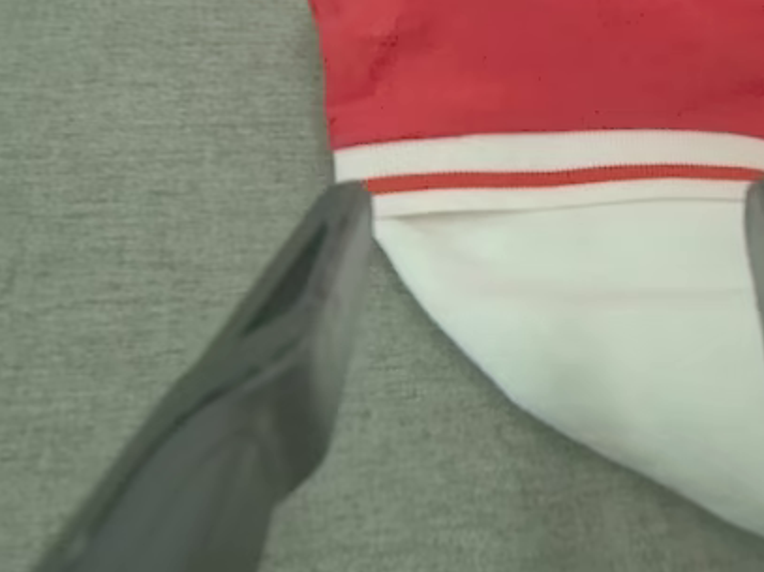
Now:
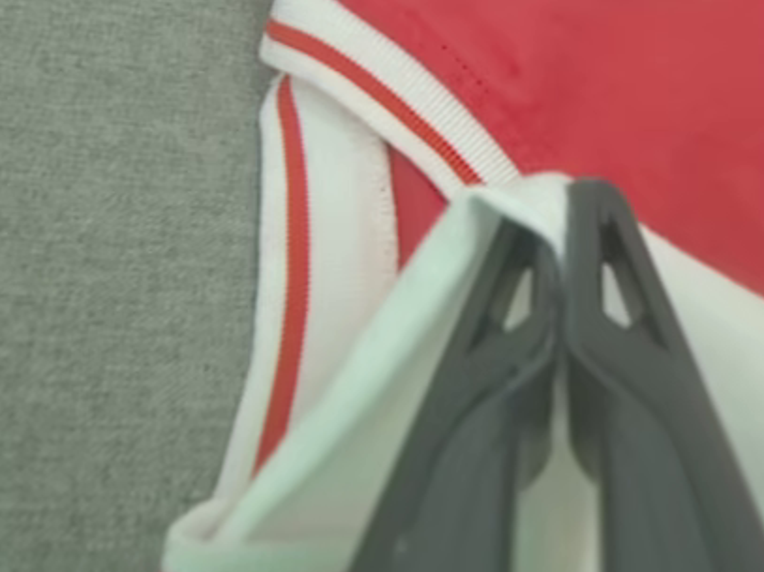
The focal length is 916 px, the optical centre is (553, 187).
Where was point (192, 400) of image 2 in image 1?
out of view
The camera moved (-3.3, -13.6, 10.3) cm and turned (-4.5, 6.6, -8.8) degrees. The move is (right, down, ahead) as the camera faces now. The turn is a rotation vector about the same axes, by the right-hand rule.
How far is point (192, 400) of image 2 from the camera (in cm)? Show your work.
Match in image 1: out of view, so can't triangulate
Depth ~ 13.7 cm
